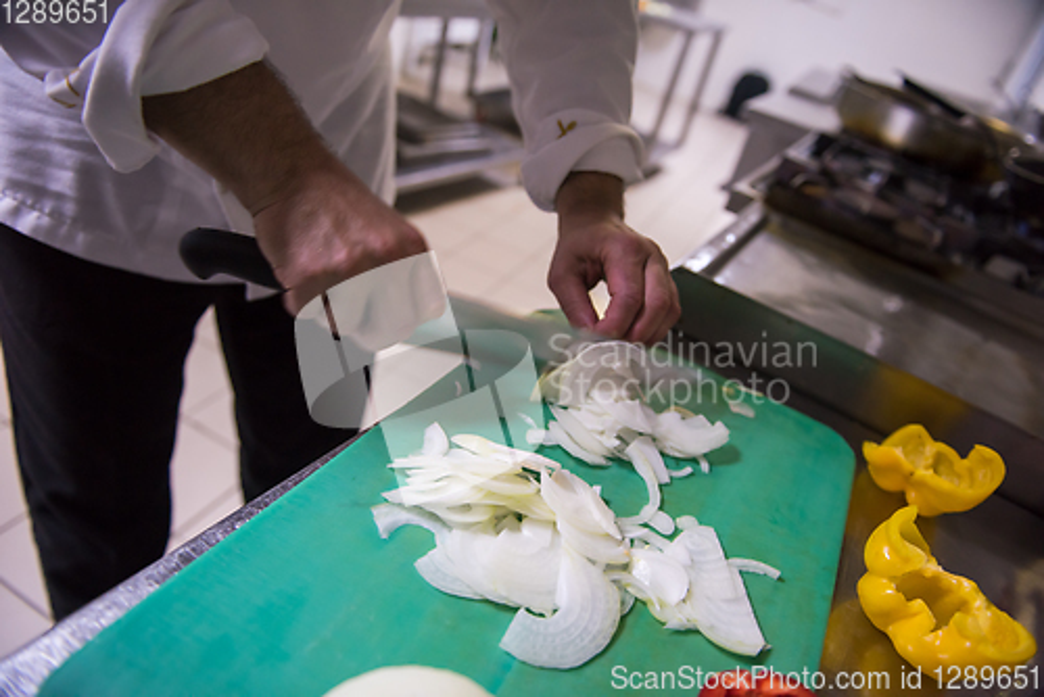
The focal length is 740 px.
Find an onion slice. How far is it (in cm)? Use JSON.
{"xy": [568, 620], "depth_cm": 36.6}
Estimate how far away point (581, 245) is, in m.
0.510
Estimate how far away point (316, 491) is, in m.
0.410
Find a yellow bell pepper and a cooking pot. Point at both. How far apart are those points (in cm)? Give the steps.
Yellow bell pepper: at (934, 606), depth ≈ 40.1 cm
Cooking pot: at (926, 128), depth ≈ 95.4 cm
Offset across the image ≈ 52.0 cm
Depth offset = 95.4 − 40.1 = 55.3 cm
Distance = √(offset across the image² + depth offset²) = √(52.0² + 55.3²) = 75.9 cm
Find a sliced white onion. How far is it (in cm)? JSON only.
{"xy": [717, 595], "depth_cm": 40.2}
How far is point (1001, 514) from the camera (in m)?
0.509
